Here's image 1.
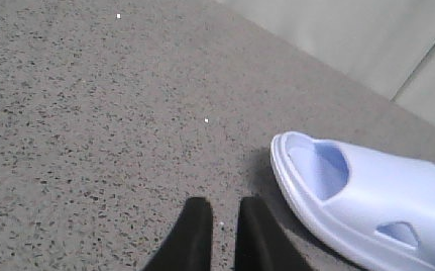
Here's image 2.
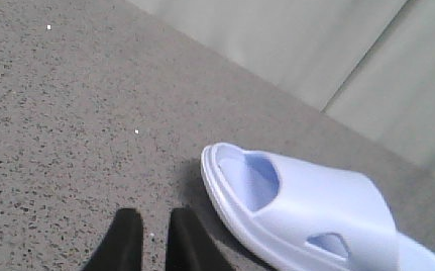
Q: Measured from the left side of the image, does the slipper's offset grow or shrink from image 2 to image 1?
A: grow
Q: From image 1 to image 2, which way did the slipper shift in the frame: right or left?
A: left
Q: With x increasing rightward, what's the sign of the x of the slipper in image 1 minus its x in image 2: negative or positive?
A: positive
